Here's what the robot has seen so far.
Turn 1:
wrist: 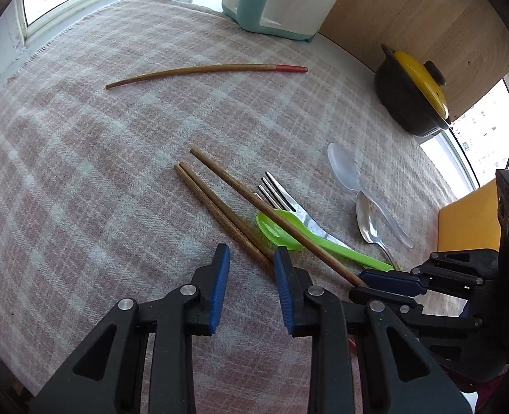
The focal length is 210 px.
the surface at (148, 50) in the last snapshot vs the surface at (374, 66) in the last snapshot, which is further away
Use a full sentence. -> My answer is the surface at (374, 66) in the last snapshot.
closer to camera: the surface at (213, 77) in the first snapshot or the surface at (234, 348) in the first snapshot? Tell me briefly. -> The surface at (234, 348) in the first snapshot sits closer.
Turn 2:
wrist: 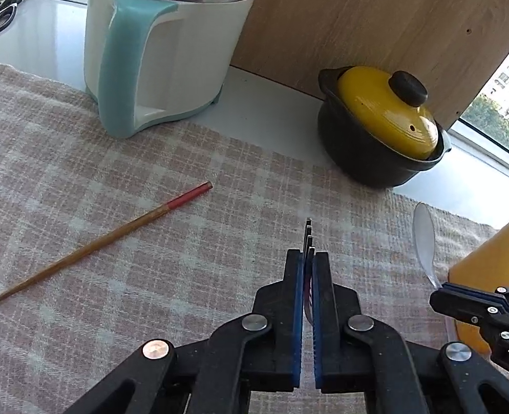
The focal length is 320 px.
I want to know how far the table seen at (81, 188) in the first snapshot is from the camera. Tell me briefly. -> It's 4.1 in away.
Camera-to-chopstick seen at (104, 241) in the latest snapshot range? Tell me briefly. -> Around 9.0 in.
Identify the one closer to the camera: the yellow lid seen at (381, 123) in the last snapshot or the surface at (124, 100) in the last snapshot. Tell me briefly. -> the surface at (124, 100) in the last snapshot
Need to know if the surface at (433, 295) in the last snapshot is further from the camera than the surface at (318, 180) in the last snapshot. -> nope
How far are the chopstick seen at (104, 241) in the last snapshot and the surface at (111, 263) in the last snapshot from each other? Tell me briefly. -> About 0.7 in.
